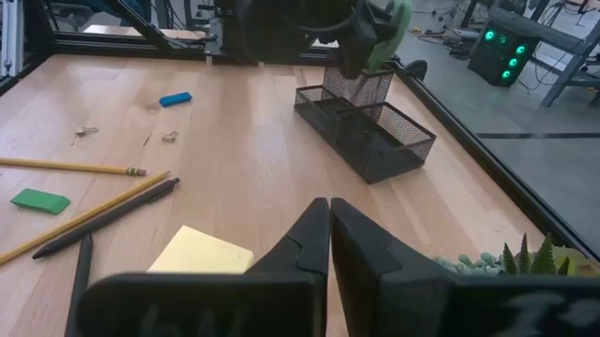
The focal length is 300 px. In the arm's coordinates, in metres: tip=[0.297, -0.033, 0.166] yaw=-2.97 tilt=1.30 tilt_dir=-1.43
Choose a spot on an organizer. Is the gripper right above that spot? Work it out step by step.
Organizer: pixel (365, 126)
Going straight down, the gripper lands: below the image
Offset right in the image ≈ 0.108 m
Offset up in the image ≈ 0.345 m
Image right, in the arm's axes = (cos(yaw), sin(yaw)) = (cos(-2.97), sin(-2.97)) = (-0.985, -0.171)
Image up, in the arm's axes = (-sin(yaw), cos(yaw)) = (0.171, -0.985)
Move = offset right * image right + offset up * image up = 0.108 * (-0.985, -0.171) + 0.345 * (0.171, -0.985) = (-0.047, -0.358) m
Goal = tip + move = (0.297, -0.033) + (-0.047, -0.358) = (0.250, -0.391) m
Length of the move = sqrt((-0.047)^2 + (-0.358)^2) = 0.361 m
Lined up (within 0.02 m)? 0.361 >= 0.02, so no
